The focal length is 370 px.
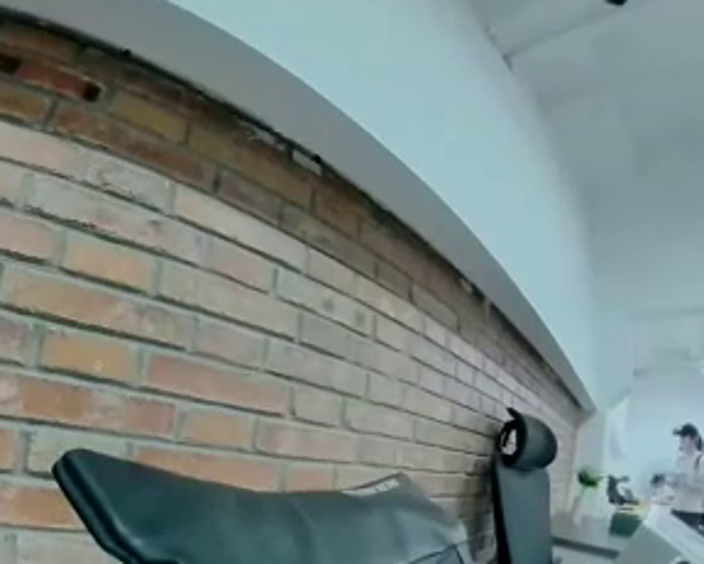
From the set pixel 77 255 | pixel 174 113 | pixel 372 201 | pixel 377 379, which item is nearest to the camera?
pixel 77 255

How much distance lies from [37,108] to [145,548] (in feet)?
1.696

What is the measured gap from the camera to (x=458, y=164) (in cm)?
80.0

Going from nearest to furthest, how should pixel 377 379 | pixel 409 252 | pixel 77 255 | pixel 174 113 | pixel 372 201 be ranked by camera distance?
pixel 77 255 < pixel 174 113 < pixel 377 379 < pixel 372 201 < pixel 409 252

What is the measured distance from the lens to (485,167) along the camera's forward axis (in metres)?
0.914

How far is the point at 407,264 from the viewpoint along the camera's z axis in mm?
866

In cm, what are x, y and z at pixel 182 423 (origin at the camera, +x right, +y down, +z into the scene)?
(-19.9, 16.5, 38.8)

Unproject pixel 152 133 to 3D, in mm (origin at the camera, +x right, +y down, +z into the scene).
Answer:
(-247, -219, 466)

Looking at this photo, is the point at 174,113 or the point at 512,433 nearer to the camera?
the point at 174,113

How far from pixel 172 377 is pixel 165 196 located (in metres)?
0.239

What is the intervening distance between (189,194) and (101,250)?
15.3 cm

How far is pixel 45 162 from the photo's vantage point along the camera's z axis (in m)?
0.345

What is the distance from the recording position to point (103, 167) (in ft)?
1.311

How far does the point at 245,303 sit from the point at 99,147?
28.3 cm

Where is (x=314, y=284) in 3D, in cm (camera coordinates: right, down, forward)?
(-6.0, 0.3, 62.5)

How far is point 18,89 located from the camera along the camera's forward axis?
338 millimetres

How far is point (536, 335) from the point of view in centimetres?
131.5

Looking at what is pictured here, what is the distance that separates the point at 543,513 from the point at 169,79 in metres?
1.440

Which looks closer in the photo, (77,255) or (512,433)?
(77,255)

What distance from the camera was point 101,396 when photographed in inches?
12.67

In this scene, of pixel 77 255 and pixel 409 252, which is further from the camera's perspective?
pixel 409 252

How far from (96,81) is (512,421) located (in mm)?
1277

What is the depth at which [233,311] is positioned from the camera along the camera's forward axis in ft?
1.608
